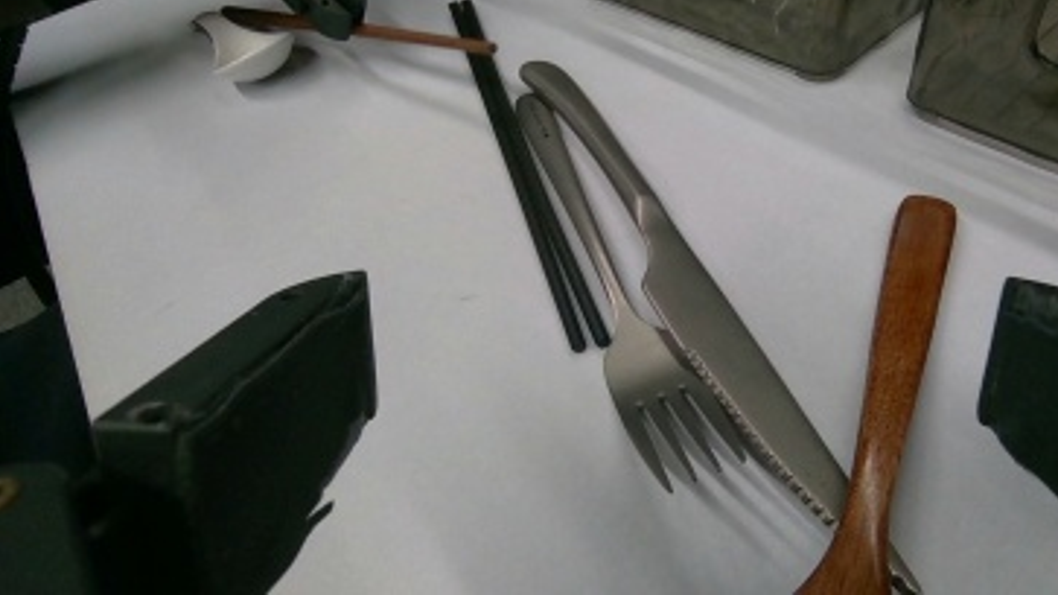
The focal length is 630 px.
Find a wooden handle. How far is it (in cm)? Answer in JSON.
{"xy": [887, 392], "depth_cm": 14.8}
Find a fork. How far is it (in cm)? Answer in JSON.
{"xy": [660, 398], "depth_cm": 16.3}
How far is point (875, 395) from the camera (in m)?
0.148
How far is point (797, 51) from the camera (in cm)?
23.8
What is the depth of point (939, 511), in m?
0.135
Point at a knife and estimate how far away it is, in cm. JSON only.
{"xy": [730, 363], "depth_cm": 16.4}
